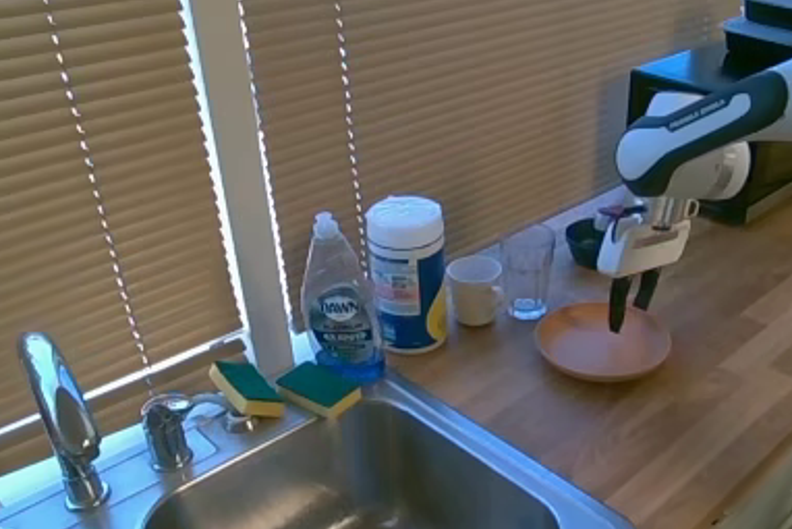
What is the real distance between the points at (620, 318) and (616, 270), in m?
0.101
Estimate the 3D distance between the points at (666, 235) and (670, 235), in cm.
1.4
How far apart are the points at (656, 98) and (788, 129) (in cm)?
27.0
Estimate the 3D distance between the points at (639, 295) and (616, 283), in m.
0.091
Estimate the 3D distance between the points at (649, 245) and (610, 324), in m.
0.130
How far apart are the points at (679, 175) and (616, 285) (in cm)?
22.8
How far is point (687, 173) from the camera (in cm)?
101.6
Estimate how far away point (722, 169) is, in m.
1.040
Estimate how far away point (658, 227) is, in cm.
116.9
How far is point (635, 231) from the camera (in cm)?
113.3
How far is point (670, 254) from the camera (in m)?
1.243
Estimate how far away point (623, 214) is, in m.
1.121
